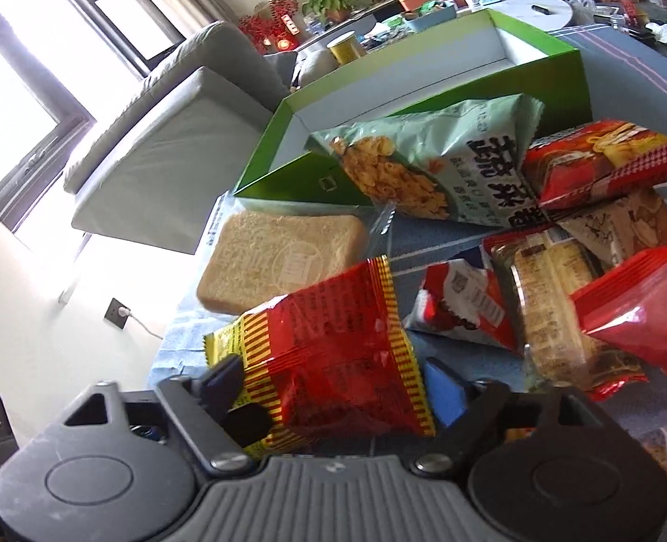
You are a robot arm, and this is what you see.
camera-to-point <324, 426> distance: 129 mm.
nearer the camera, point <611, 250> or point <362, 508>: Point <362, 508>.
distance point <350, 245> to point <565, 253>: 123 mm.
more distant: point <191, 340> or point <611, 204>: Point <191, 340>.
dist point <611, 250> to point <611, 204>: 24 mm.
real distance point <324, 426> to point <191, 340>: 214 mm.
